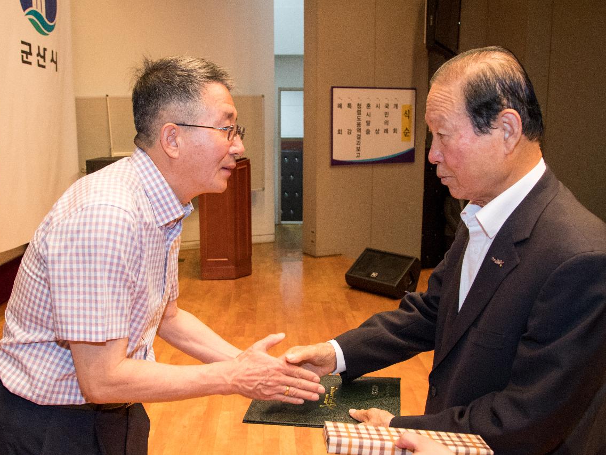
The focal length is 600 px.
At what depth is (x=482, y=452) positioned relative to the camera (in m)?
1.12

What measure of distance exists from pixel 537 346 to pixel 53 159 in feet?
15.9

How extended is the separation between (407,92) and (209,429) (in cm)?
523

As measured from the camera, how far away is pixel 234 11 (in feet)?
23.7

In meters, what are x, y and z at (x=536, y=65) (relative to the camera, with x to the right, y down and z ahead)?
(2.73, -1.88, 6.94)

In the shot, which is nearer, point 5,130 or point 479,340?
point 479,340

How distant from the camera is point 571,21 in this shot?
22.7ft

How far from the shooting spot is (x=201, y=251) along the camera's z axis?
587 centimetres

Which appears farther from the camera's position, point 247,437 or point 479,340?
point 247,437

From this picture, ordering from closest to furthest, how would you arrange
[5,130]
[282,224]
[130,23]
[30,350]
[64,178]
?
[30,350], [5,130], [64,178], [130,23], [282,224]

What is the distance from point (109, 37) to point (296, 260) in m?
3.26

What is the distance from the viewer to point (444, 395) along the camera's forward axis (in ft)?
4.80

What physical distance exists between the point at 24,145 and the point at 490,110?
412 centimetres

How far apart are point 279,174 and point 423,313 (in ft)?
26.2

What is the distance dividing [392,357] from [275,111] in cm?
771

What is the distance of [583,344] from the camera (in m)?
1.14

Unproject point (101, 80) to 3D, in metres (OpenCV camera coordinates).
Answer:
(-2.26, -1.65, 6.72)

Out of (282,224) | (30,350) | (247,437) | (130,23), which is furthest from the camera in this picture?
(282,224)

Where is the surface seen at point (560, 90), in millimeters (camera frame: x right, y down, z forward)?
(3058, -1621, 7071)

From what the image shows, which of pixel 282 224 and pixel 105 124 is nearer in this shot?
pixel 105 124

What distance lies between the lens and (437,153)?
57.5 inches

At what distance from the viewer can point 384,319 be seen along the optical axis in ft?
5.95

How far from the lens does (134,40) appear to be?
678 cm
